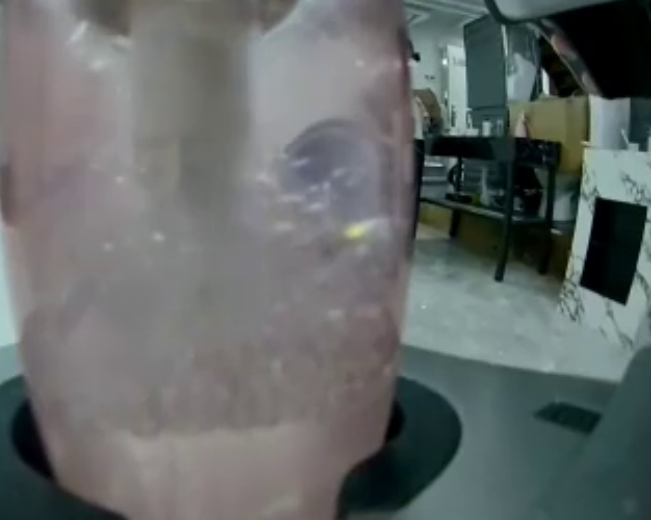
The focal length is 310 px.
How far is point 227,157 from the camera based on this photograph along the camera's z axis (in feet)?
0.263

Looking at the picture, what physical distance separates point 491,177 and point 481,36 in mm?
1412

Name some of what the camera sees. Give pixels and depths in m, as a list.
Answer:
- bottle (198, 188): 0.080 m

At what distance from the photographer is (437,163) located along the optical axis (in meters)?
4.460

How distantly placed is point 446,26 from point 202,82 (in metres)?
5.634

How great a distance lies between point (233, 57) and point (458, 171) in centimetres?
330.3

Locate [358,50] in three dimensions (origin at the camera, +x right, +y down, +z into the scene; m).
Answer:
(0.015, -0.066, 0.092)

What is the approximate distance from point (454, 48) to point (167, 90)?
18.371ft

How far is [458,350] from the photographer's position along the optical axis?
4.728 ft

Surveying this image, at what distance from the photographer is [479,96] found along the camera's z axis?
9.385ft

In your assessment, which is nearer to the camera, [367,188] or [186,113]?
[186,113]

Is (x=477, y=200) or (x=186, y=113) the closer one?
(x=186, y=113)

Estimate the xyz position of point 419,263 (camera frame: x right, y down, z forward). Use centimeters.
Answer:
(68.4, 3.4, 246.3)

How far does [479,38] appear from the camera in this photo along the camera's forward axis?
104.81 inches

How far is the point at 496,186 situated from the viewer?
2.628 metres

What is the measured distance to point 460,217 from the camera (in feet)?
9.792

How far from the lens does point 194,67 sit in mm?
69

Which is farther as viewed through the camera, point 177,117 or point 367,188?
point 367,188
